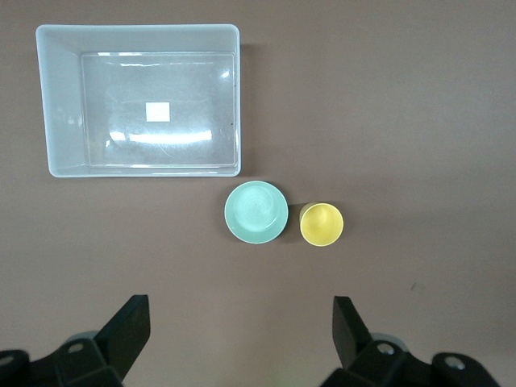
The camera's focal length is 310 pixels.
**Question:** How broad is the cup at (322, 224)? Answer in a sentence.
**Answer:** The cup at (322, 224) is approximately 7.7 cm in width.

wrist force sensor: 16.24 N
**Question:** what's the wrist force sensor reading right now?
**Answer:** 16.24 N

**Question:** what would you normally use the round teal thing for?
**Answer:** holding food

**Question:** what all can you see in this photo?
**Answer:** a white plastic bin, a teal bowl, a yellow cup and two black gripper parts on a plain surface.

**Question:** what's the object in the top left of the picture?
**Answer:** a white plastic bin

